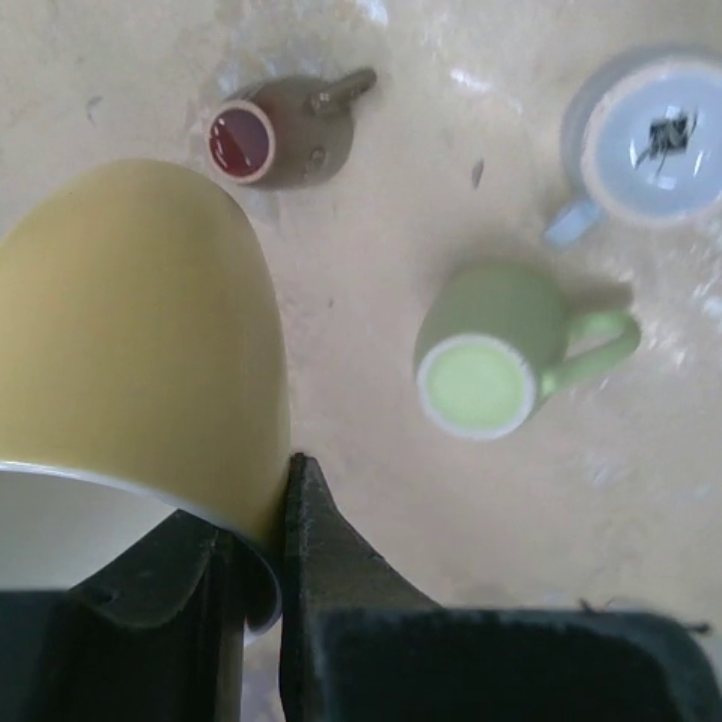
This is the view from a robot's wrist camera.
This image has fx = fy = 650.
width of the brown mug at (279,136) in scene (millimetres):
58
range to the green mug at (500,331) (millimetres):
304
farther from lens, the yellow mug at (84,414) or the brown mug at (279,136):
brown mug
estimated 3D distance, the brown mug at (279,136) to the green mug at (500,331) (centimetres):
14.6
